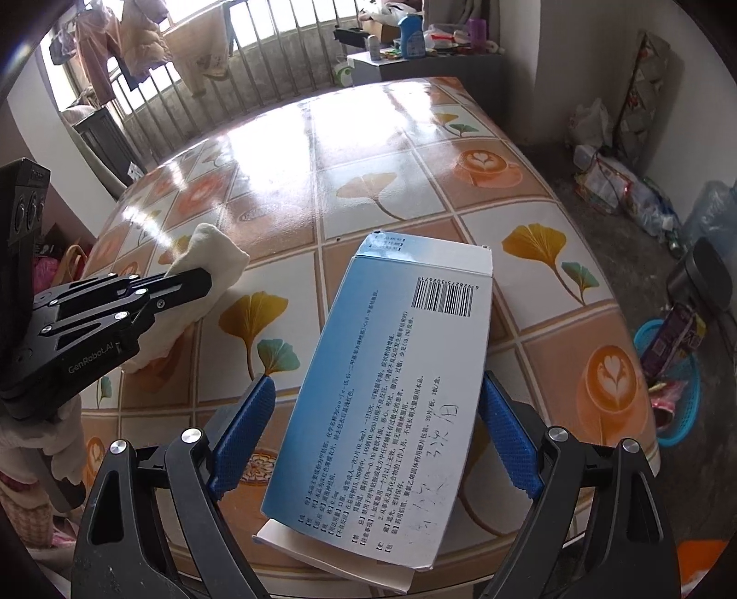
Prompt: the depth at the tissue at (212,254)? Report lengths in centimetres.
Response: The camera depth at the tissue at (212,254) is 15.3 cm.

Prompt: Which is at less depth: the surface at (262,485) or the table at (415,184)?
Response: Checking the surface at (262,485) against the table at (415,184), the one with less depth is the surface at (262,485).

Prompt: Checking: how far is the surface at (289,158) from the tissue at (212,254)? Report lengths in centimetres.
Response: As the crow flies, the surface at (289,158) to the tissue at (212,254) is 16.3 cm.

